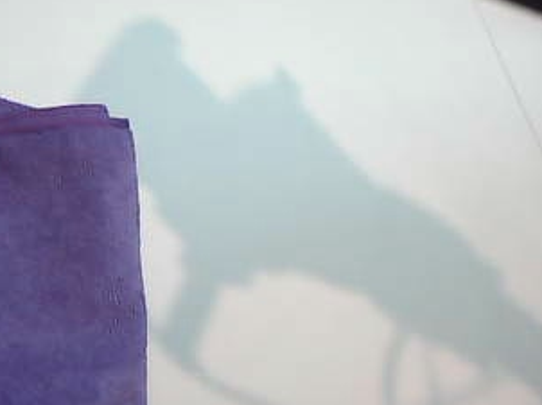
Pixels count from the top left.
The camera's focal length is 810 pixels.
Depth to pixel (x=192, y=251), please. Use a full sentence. As far as I can tell, pixel (x=192, y=251) is 400 mm from the camera.
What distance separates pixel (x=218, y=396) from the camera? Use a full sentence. Relative to the camera, pixel (x=218, y=396) sits at a depth of 379 mm.
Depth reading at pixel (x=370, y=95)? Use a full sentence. The range from the camera to pixel (x=370, y=95) is 523 mm.
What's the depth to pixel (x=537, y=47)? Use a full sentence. The z-distance from the camera to pixel (x=537, y=47) is 667 mm.
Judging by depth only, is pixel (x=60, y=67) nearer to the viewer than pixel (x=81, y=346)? No
